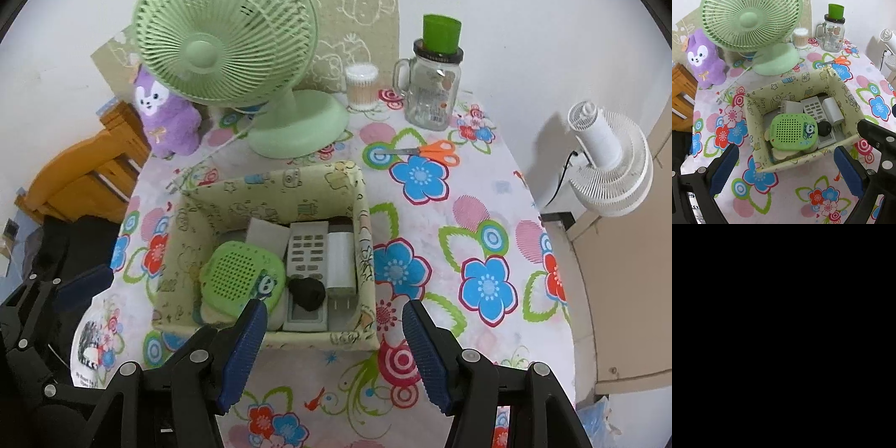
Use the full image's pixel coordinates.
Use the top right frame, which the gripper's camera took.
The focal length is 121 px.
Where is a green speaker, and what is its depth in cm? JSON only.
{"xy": [794, 131], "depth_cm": 22.3}
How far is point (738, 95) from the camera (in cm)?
35.9
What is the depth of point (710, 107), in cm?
35.5
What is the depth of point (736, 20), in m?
0.162
